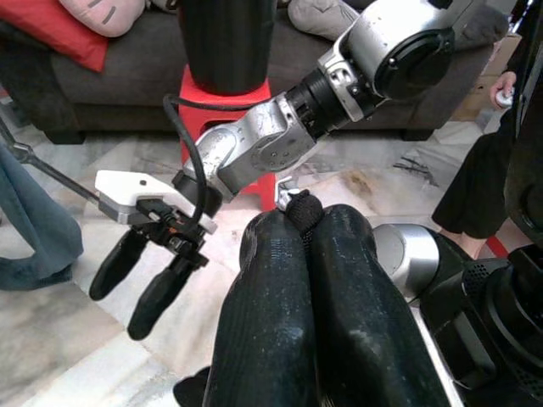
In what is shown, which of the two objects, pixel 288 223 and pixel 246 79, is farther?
pixel 246 79

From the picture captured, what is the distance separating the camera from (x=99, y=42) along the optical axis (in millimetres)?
1109

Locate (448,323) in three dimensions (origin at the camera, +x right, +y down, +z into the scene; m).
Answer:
(0.141, 0.098, 0.282)

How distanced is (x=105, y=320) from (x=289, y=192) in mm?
1037

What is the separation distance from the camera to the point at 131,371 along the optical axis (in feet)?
2.885

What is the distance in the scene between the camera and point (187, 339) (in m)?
0.934

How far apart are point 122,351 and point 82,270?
0.294 metres

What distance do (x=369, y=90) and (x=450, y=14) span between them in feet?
0.247

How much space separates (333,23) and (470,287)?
1.154 meters

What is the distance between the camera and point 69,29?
1042mm

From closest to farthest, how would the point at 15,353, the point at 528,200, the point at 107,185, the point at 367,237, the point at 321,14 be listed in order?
1. the point at 367,237
2. the point at 528,200
3. the point at 107,185
4. the point at 15,353
5. the point at 321,14

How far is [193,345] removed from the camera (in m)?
0.925

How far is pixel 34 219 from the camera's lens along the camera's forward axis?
76.4 cm

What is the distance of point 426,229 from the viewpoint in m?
0.354

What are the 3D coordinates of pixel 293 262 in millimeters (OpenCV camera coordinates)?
(4, 12, 70)

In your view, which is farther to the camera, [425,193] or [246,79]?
[425,193]

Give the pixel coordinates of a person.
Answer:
(509,152)

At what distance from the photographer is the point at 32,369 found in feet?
2.881
